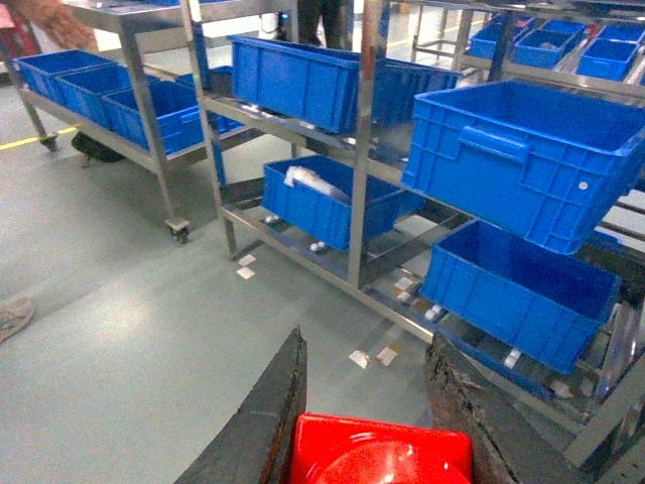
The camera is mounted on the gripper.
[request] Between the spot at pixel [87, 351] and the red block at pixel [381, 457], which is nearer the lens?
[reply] The red block at pixel [381, 457]
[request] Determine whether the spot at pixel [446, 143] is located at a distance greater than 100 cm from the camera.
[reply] No
